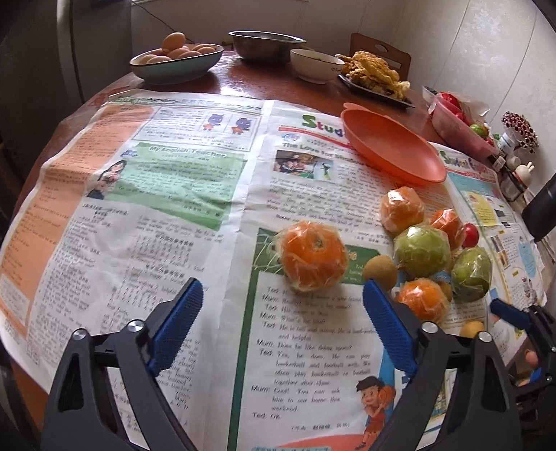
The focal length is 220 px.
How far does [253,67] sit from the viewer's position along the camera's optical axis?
39.5 cm

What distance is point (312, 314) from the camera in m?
0.131

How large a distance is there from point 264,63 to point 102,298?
20.76 inches

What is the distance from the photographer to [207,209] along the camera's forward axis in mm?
162

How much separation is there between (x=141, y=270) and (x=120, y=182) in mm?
90

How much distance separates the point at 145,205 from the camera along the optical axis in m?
0.153

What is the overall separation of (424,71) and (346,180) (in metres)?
1.260

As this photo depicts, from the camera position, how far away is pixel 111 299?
0.110 metres

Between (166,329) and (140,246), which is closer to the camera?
(166,329)

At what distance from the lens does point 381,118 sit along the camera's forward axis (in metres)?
0.276

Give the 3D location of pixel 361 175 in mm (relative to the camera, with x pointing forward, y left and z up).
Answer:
(216, -86, 52)

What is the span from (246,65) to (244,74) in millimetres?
79

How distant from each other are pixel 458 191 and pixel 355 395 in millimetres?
317

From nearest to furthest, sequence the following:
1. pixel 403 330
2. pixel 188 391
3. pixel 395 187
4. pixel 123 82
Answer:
pixel 403 330, pixel 188 391, pixel 395 187, pixel 123 82

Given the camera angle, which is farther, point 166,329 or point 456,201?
point 456,201

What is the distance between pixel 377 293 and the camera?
0.315ft

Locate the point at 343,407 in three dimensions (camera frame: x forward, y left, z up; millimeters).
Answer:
(96, -38, -110)

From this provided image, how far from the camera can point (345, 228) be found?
0.572 feet

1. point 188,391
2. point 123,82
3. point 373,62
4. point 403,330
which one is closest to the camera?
point 403,330

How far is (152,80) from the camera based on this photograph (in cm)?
27.8

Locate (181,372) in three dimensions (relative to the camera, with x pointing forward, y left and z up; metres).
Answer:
(0.097, 0.055, -0.083)

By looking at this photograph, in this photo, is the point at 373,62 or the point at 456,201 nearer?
the point at 456,201

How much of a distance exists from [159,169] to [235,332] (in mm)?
153
